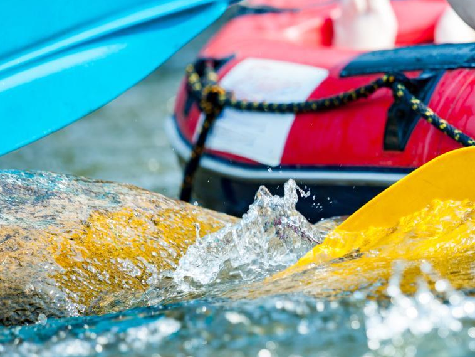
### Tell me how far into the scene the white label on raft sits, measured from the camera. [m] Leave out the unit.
1.99

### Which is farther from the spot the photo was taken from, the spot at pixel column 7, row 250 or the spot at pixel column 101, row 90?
spot at pixel column 101, row 90

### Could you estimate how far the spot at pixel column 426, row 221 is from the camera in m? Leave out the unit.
1.62

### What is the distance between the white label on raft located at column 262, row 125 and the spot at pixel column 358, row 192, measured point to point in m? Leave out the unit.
0.23

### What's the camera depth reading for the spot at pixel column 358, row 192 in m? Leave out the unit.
1.84

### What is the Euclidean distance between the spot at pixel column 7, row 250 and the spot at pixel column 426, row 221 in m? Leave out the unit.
0.49

